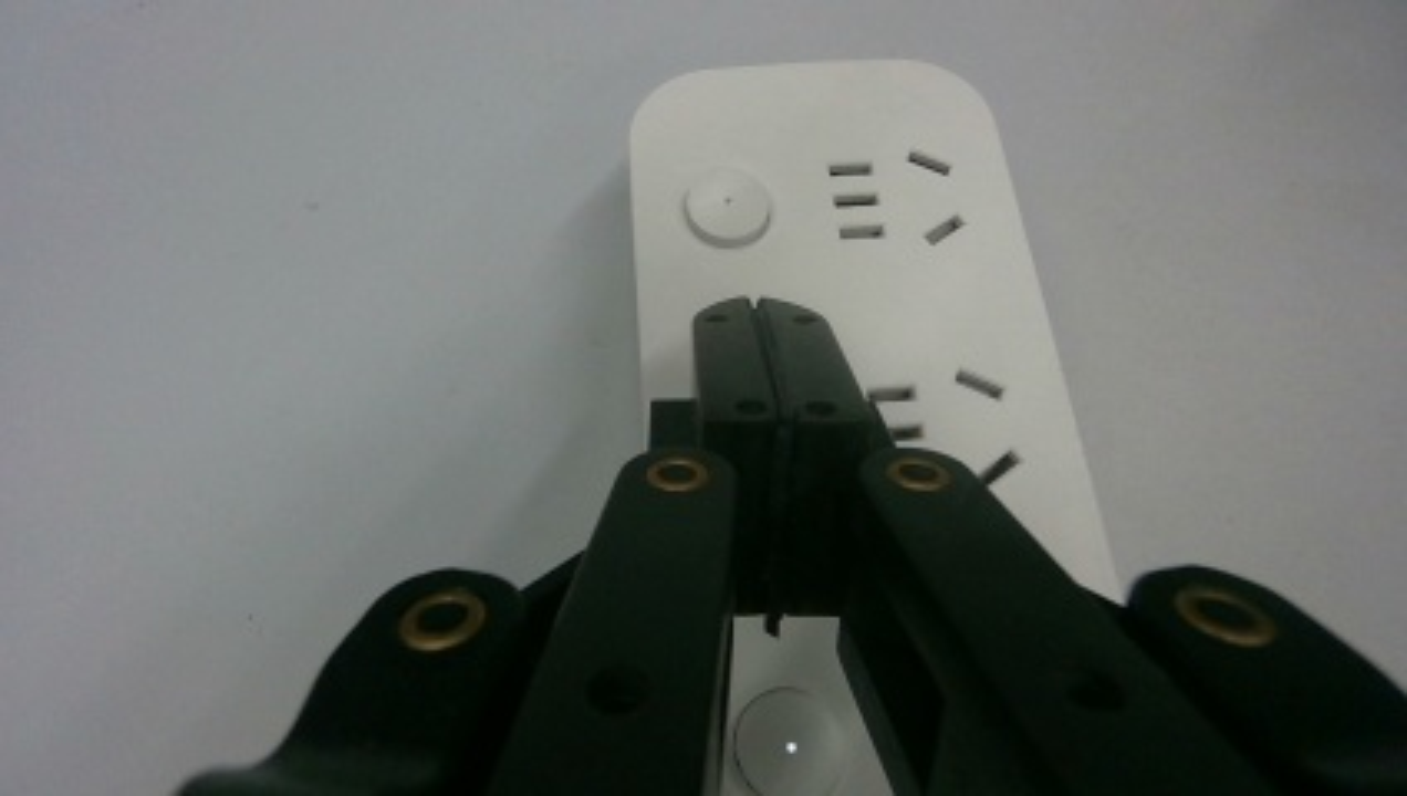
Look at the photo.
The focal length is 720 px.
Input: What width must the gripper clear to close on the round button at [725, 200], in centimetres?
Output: 1.4 cm
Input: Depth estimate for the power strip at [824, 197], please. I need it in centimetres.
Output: 12.8 cm
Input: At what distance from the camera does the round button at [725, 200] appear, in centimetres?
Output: 12.5 cm
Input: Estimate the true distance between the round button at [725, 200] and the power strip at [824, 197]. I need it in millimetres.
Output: 18 mm
